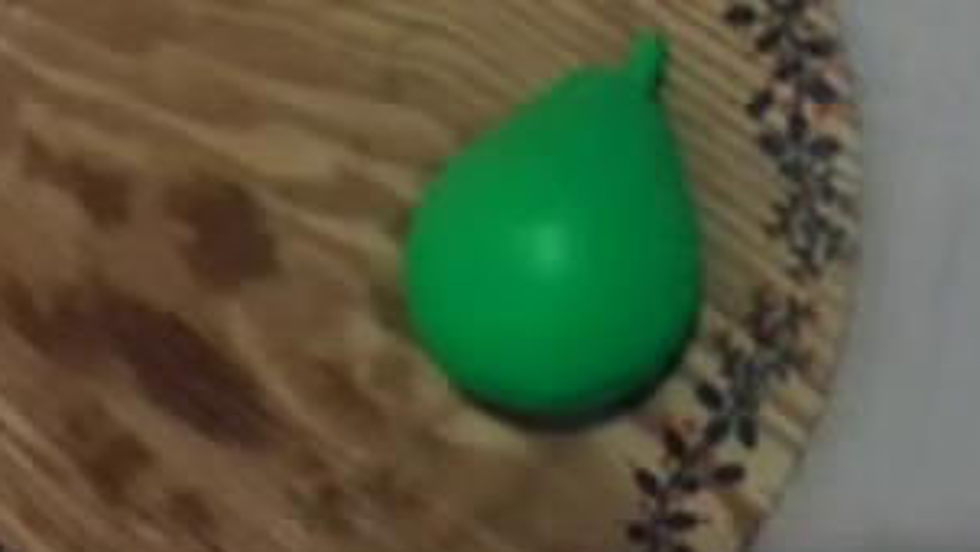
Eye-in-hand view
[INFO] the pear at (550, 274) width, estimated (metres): 0.068
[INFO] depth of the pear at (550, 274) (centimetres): 27.5
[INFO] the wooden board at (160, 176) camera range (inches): 14.5
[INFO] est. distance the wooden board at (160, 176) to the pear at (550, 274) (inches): 5.9
